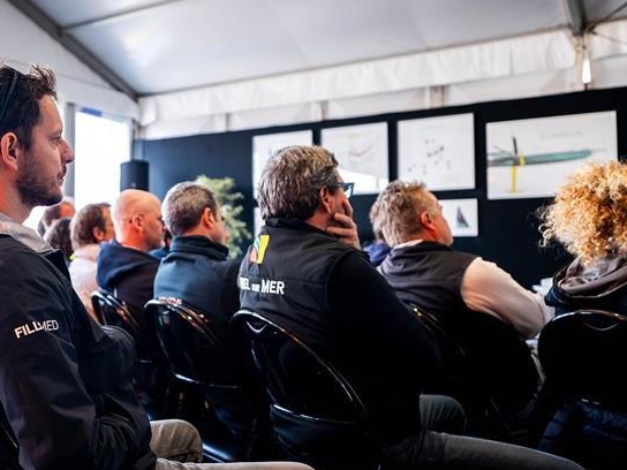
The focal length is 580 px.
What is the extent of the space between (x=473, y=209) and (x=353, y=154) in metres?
1.43

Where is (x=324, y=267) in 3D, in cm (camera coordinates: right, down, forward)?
(2, 8, 139)

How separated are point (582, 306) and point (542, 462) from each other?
17.9 inches

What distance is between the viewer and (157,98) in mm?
7610

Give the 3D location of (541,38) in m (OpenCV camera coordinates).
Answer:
(2.12, -1.84, 5.55)

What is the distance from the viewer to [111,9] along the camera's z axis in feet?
20.1

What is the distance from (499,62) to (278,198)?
4.82 metres

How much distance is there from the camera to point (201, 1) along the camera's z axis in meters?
5.88

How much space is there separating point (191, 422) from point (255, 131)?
543 cm

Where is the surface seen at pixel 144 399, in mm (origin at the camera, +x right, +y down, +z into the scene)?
(-673, 653, 2274)

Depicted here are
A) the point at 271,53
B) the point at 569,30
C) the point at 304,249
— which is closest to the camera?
the point at 304,249

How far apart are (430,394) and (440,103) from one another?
4.71 meters

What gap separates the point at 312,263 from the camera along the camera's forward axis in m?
1.42

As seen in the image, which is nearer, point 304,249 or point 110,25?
point 304,249

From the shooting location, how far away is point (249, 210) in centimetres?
711

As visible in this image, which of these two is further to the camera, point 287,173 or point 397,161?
point 397,161

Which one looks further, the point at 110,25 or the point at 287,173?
the point at 110,25

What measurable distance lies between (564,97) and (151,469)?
5.50 m

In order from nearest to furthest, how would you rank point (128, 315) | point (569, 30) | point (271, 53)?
point (128, 315), point (569, 30), point (271, 53)

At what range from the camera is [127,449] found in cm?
97

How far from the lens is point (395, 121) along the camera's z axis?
6288mm

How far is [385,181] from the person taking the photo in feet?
20.9

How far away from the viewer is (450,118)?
6.02 metres
